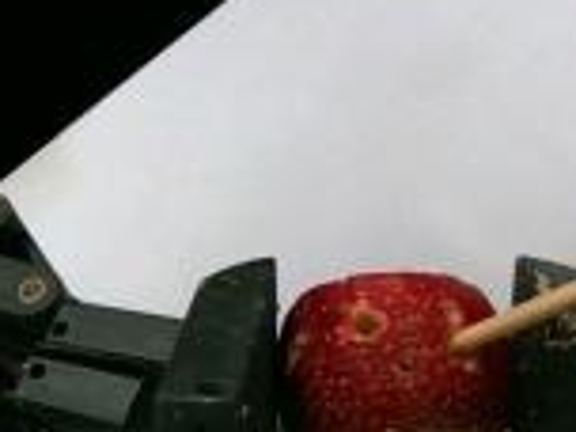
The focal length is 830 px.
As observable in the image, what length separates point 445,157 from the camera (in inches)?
10.99

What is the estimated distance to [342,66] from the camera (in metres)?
0.361

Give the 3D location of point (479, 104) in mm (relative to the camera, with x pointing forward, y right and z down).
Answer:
(288, 67, -39)

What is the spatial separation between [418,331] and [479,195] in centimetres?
17.3

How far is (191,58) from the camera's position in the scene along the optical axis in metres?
0.461

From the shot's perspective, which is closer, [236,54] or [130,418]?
[130,418]

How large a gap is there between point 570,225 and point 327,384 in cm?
15.7

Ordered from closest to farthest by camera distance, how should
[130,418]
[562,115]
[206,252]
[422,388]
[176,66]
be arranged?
[422,388]
[130,418]
[562,115]
[206,252]
[176,66]

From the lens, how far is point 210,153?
37.6 cm

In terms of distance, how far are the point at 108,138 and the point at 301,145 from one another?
0.155m

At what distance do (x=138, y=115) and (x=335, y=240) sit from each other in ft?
0.659

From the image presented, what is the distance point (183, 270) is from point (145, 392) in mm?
166

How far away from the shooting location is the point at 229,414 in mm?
71

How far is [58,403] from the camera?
0.520 feet

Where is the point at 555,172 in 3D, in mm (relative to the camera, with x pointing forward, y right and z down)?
(245, 81, -13)

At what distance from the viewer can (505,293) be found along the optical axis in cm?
22.4

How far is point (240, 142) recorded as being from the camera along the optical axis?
1.206ft

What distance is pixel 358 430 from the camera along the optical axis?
0.294 feet

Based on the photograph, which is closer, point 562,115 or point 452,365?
point 452,365

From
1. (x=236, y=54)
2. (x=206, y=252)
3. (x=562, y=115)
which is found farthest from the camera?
(x=236, y=54)

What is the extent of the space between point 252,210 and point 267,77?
0.093 metres

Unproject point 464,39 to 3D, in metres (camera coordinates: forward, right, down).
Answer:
(0.321, 0.069, -0.068)

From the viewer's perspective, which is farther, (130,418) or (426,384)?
(130,418)
